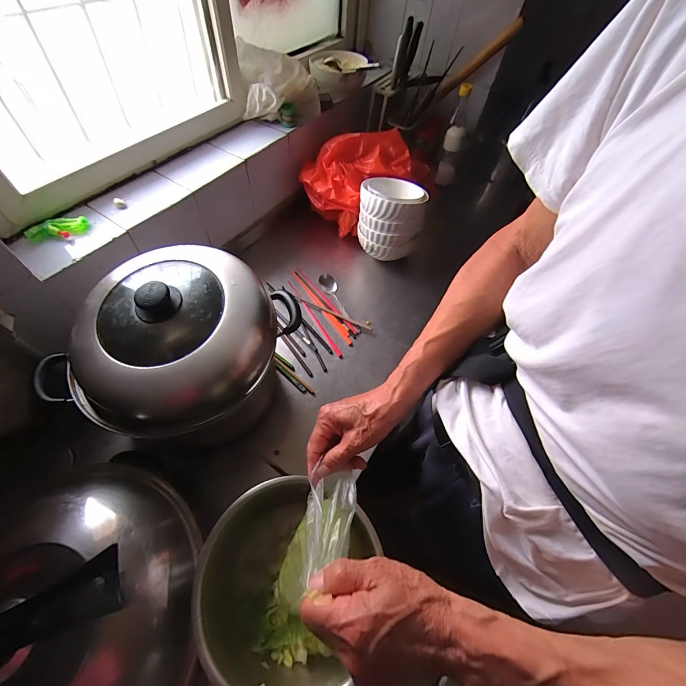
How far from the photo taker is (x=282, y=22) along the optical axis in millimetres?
779

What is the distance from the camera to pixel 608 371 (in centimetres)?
20.7

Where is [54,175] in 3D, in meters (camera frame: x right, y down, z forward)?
(-1.041, -0.607, 1.101)

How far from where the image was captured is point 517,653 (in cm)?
26.0

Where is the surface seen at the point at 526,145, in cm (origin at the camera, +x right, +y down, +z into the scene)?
(16.7, -18.1, 29.4)

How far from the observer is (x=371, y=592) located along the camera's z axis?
0.276m

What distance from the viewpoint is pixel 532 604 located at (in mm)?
346

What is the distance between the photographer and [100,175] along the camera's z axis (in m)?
0.571

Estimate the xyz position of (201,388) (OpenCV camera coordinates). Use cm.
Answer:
(-18.8, 5.9, 42.0)

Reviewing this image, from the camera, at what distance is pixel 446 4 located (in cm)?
84.9

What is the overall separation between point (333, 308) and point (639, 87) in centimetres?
58.1

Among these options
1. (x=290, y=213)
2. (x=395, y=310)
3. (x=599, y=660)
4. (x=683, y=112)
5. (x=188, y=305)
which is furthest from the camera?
(x=290, y=213)

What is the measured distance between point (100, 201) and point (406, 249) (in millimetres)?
641

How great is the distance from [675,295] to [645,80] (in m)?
0.147

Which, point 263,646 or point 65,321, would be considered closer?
point 263,646

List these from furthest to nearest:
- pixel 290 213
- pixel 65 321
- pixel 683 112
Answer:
pixel 290 213
pixel 65 321
pixel 683 112

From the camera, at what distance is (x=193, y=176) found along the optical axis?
2.122 feet

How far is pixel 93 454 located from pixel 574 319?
710mm

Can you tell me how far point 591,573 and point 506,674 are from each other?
115 millimetres

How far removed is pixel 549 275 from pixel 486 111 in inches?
39.49

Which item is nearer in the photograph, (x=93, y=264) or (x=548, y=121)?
(x=548, y=121)

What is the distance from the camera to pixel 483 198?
3.655ft
